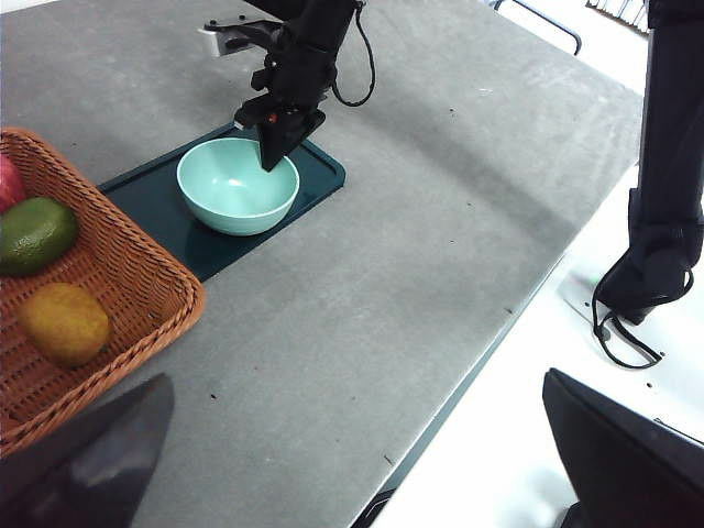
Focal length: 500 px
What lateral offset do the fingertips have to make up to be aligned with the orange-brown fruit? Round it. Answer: 9 in left.
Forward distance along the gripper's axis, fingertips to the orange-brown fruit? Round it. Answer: 9 in.
